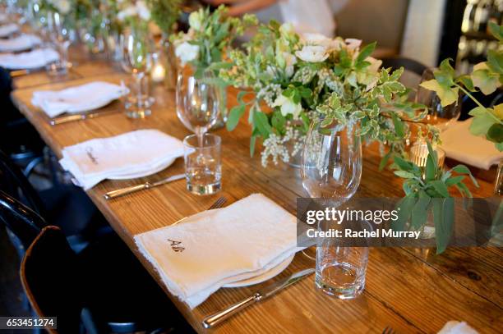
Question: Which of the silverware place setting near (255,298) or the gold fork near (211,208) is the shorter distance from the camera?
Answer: silverware place setting

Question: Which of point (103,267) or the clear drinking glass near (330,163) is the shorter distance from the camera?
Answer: clear drinking glass near (330,163)

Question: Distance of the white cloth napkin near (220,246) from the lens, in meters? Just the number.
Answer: 1.044

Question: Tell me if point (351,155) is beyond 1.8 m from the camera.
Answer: nope

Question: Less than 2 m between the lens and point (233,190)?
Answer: yep

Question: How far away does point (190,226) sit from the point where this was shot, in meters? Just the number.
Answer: 1.085

